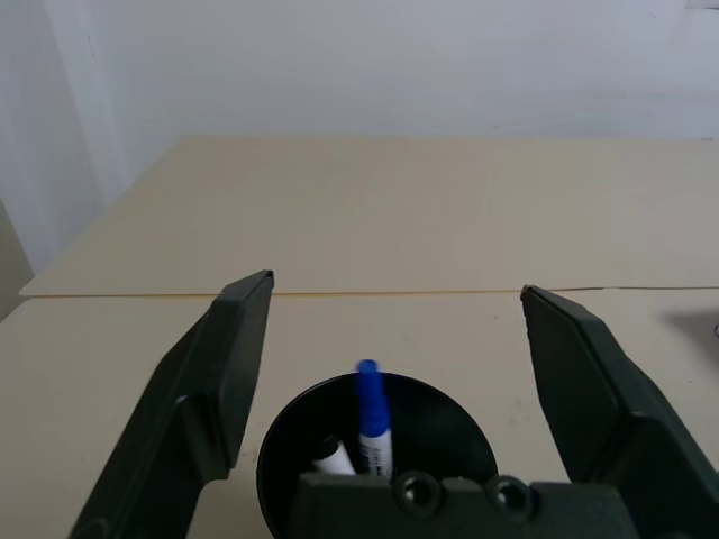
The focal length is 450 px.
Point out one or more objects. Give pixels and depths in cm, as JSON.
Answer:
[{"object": "blue-capped marker", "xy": [371, 414], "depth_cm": 18.4}]

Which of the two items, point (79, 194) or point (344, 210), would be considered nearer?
point (344, 210)

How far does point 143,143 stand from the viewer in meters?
0.770

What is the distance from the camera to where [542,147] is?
721 mm

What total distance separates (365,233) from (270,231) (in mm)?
109

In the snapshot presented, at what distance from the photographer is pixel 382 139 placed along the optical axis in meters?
0.752

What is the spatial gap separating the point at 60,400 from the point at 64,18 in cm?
64.1

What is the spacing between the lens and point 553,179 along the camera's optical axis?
616mm

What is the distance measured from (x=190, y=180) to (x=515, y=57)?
22.02 inches

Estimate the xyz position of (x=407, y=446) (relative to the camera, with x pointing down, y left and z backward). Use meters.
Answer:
(0.079, -0.022, -0.202)

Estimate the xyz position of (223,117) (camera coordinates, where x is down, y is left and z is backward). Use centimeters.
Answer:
(-26.7, 23.3, -75.8)

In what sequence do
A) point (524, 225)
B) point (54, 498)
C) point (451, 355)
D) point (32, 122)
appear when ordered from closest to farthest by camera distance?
point (54, 498) → point (451, 355) → point (524, 225) → point (32, 122)

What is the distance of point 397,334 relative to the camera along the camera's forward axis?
0.369 m

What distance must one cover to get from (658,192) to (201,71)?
2.304 ft

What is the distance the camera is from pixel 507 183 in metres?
0.601

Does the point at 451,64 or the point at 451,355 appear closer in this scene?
the point at 451,355

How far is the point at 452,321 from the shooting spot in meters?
0.379

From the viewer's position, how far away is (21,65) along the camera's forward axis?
2.085 ft
